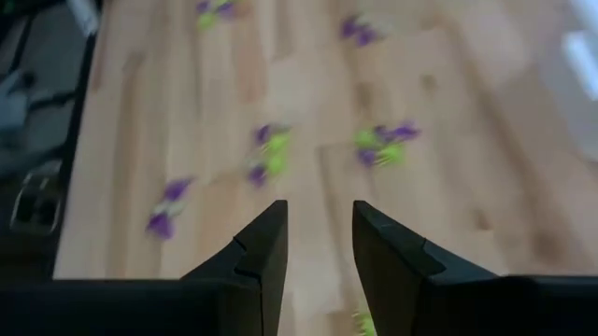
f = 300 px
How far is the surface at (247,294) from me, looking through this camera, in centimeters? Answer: about 4.6 cm
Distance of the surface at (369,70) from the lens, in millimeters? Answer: about 330 mm
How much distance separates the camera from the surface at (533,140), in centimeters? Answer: about 26.1 cm
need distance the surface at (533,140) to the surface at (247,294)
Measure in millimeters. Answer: about 306 mm
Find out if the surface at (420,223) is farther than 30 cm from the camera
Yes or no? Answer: no
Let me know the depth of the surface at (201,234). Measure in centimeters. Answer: about 30.9 cm
